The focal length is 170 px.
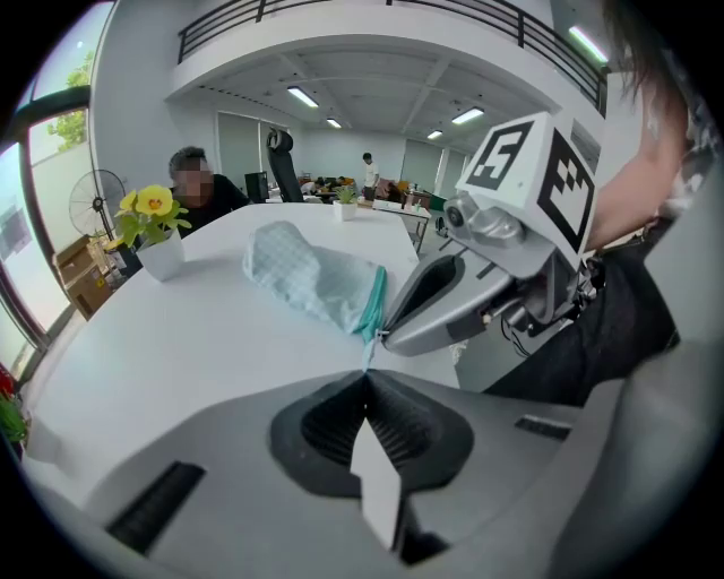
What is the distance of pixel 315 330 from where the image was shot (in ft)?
0.553

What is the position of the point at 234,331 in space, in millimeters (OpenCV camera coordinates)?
(-136, 48, 152)

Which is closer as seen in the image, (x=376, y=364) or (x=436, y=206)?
(x=376, y=364)

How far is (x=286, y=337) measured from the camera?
6.23 inches

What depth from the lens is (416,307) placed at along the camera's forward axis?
151 millimetres

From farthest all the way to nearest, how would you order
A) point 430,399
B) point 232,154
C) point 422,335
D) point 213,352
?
point 232,154 → point 213,352 → point 422,335 → point 430,399

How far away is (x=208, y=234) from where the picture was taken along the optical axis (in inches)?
13.19

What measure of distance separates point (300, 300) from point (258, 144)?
536.5 cm

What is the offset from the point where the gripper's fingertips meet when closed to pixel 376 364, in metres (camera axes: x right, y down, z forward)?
(0.004, 0.019, 0.038)

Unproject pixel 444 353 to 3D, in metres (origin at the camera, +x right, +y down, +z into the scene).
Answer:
(0.086, 0.071, 0.163)

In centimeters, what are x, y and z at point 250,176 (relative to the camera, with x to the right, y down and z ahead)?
(-250.9, -245.2, 299.9)

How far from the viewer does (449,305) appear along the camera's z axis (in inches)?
3.96

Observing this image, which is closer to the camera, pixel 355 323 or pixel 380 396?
pixel 380 396

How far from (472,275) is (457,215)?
49mm

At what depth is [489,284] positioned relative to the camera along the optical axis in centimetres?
8.5

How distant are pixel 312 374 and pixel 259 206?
0.662m

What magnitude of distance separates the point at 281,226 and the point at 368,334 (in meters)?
0.156

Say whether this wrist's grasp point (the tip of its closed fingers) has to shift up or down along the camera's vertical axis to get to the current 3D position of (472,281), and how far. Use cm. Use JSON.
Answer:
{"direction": "up", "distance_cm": 5.7}

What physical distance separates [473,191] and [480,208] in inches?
0.51

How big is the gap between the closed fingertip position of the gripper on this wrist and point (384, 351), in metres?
0.053

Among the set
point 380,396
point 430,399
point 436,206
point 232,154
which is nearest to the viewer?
point 430,399

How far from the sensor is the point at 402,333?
0.120 m

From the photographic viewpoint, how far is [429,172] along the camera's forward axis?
4.458 m

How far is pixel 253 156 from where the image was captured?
125.03 inches

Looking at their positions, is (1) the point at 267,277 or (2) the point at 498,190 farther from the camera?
(1) the point at 267,277

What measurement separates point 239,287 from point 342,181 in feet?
18.319

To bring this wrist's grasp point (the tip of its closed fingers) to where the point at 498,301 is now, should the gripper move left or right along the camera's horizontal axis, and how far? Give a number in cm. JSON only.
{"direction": "right", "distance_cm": 8.0}
